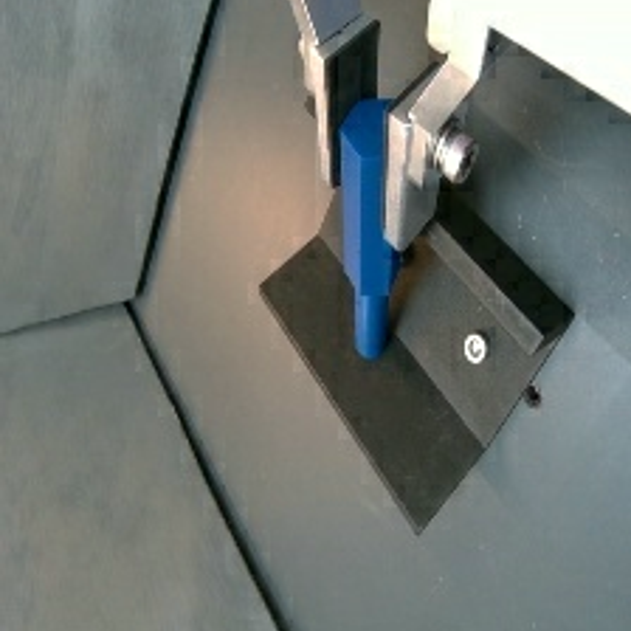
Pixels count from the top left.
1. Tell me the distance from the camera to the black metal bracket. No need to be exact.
about 0.19 m
